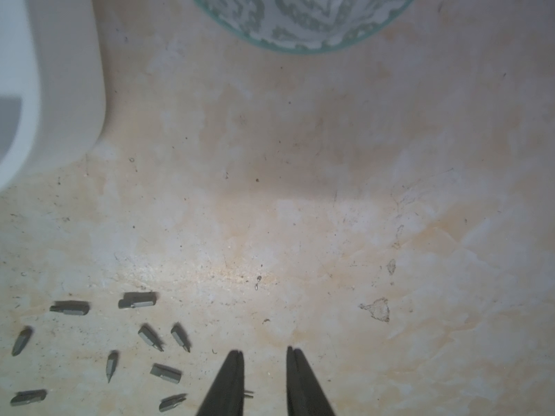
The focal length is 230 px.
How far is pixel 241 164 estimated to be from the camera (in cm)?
15.3

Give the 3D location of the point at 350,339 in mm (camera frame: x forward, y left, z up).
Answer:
(198, -61, -105)

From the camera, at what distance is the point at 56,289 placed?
160 mm

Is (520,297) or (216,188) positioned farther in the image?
(520,297)

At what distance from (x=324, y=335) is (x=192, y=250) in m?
0.127

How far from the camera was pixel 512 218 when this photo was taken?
0.185 metres

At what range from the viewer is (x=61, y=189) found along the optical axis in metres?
0.144

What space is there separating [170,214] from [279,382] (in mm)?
166

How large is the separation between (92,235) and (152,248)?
0.040 meters

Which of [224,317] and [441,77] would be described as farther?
[224,317]

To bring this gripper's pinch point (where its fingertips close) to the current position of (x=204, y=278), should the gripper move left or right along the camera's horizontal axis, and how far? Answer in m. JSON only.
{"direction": "left", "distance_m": 0.055}

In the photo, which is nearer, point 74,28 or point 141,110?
point 74,28

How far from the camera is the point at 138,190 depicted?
0.150m

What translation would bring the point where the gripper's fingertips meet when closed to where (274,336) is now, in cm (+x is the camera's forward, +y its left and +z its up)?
(9.7, 0.3, -4.4)

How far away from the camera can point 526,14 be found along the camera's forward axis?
5.93 inches

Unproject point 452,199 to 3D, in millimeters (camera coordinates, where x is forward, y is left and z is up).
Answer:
(176, -126, 5)

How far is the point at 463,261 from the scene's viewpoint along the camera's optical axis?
19.0cm

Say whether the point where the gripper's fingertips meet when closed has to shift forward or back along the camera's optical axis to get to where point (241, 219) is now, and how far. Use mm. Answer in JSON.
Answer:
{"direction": "forward", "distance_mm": 70}

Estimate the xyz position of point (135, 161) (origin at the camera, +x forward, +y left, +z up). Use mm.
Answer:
(145, 91, 28)

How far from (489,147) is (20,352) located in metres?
0.370

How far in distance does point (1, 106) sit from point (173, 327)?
16.8 cm

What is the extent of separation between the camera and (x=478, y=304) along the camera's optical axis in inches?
7.98

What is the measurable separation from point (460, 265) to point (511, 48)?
0.454 feet

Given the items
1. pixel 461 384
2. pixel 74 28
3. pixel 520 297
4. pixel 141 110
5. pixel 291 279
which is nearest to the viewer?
pixel 74 28

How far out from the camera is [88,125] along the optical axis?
0.114 m

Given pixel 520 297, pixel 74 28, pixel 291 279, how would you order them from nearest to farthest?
pixel 74 28 < pixel 291 279 < pixel 520 297

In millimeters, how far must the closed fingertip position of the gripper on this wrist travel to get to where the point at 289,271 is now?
85
